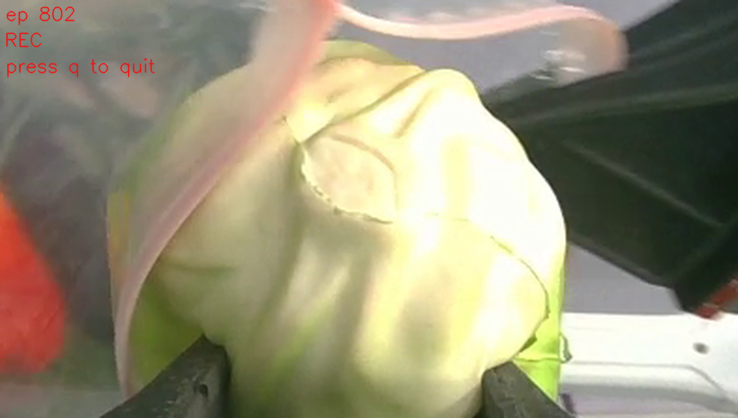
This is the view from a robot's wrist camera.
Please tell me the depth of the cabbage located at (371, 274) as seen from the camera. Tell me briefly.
Estimated at 12.2 centimetres.
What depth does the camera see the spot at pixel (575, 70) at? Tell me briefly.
20.1 centimetres, roughly.
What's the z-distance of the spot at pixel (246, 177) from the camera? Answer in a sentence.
It's roughly 12.8 centimetres from the lens.
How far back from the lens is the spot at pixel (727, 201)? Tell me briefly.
Roughly 20.4 centimetres.
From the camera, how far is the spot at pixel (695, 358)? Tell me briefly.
49.7 centimetres.
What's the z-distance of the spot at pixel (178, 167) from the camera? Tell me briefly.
13.1 centimetres.
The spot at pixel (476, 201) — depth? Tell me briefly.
Around 13.0 centimetres.
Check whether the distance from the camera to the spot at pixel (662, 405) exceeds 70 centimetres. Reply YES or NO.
NO
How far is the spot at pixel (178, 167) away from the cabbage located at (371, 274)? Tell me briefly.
Looks like 3.6 centimetres.
